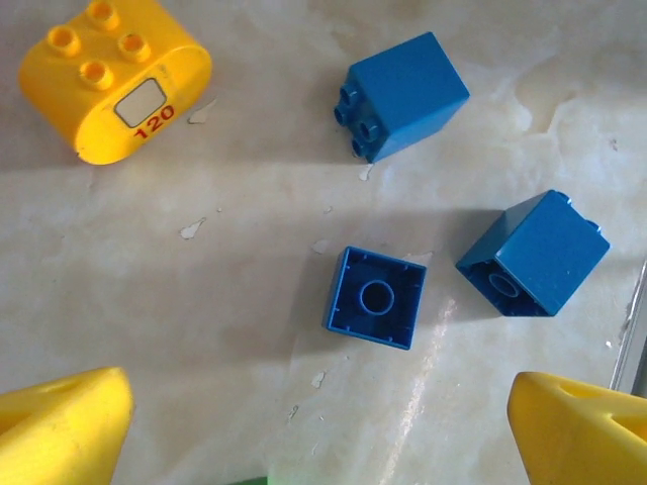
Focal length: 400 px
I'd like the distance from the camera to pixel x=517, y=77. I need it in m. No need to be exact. 0.19 meters.
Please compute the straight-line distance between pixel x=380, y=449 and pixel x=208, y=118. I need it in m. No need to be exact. 0.16 meters.
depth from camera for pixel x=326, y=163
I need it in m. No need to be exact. 0.18 meters.
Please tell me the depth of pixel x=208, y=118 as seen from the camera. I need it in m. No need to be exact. 0.18 meters.
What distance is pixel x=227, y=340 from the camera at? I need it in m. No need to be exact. 0.16 meters.
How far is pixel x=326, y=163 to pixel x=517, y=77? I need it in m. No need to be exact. 0.11 meters.
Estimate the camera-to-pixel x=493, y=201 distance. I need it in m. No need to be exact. 0.18 meters.
